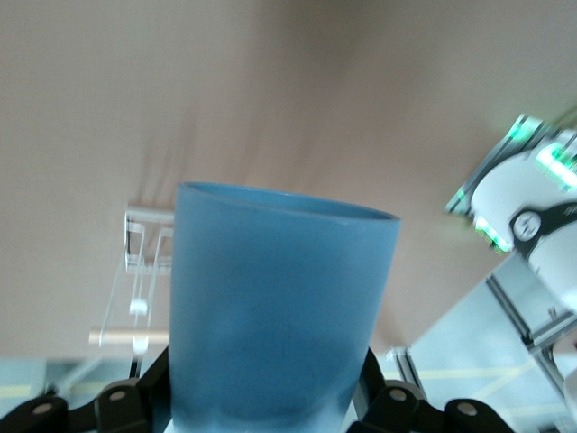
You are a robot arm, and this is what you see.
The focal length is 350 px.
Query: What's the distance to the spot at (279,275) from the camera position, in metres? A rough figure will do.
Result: Approximately 0.09 m
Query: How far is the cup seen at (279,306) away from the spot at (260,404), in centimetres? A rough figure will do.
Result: Approximately 3 cm
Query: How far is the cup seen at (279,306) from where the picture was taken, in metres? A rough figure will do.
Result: Approximately 0.09 m
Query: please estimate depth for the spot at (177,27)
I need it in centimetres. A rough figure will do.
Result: Approximately 36 cm
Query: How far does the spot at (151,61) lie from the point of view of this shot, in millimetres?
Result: Approximately 379 mm
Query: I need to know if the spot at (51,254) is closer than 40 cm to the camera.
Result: No
